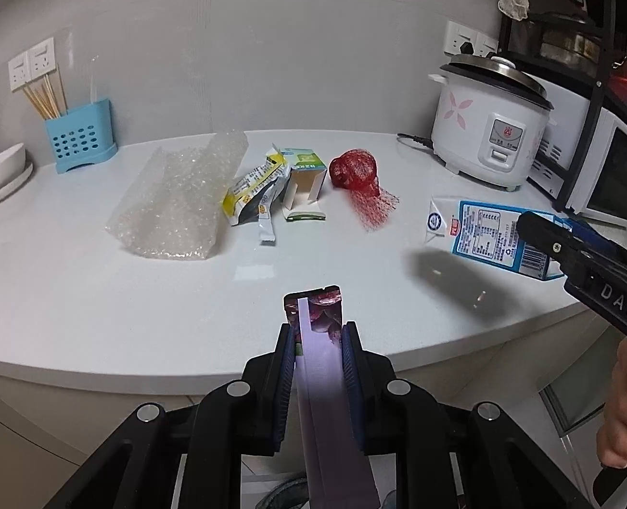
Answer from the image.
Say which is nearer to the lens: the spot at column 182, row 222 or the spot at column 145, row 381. the spot at column 145, row 381
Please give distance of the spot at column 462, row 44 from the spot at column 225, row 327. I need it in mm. 757 mm
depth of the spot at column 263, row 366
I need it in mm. 92 mm
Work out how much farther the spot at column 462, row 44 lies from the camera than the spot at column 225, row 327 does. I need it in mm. 281 mm
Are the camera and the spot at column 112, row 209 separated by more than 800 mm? no
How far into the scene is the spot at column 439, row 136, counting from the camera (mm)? 513 mm
